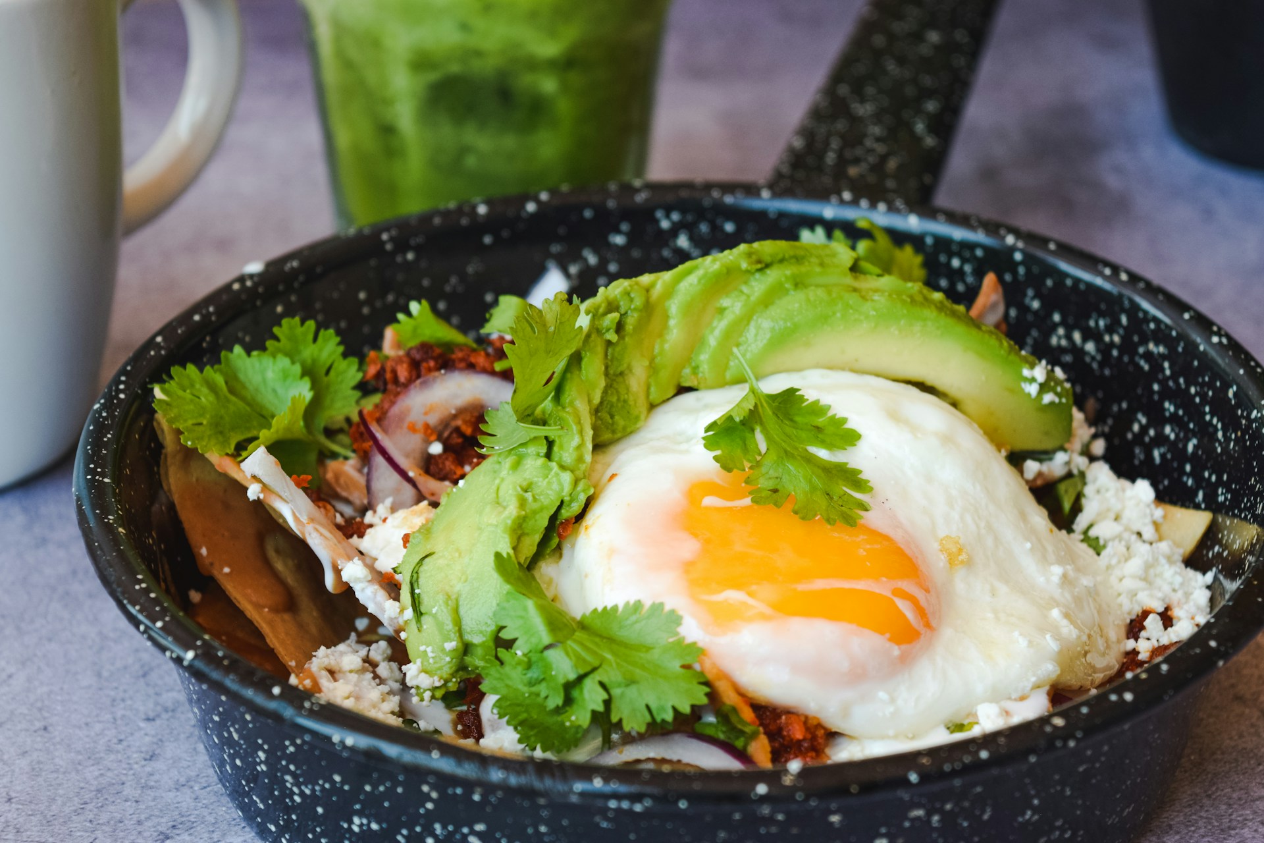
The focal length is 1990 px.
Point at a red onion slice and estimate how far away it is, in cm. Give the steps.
Location: (678, 752)
Edges: (589, 759), (750, 760)
Apparent span = sqrt((750 - 589)^2 + (760 - 759)^2) = 161 px
Actual span: about 2.5 cm
Depth = focal length * actual span / apparent span = 1990 * 2.5 / 161 = 30.9 cm
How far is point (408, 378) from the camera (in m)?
0.363
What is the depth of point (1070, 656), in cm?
31.7
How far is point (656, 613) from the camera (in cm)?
29.8
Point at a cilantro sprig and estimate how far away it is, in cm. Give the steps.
Location: (585, 665)
Edges: (497, 652), (704, 683)
Apparent span = sqrt((704 - 497)^2 + (683 - 652)^2) = 209 px
Actual span: about 3.1 cm
Depth = focal length * actual span / apparent span = 1990 * 3.1 / 209 = 29.5 cm
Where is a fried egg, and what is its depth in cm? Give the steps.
Location: (851, 588)
Edges: (588, 512), (1124, 624)
Apparent span = sqrt((1124 - 588)^2 + (624 - 512)^2) = 548 px
Actual span: about 8.6 cm
Depth = focal length * actual span / apparent span = 1990 * 8.6 / 548 = 31.2 cm
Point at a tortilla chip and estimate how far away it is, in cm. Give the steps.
Location: (254, 559)
Edges: (156, 422), (328, 645)
Apparent span = sqrt((328 - 156)^2 + (645 - 422)^2) = 282 px
Actual span: about 4.9 cm
Depth = focal length * actual span / apparent span = 1990 * 4.9 / 282 = 34.6 cm
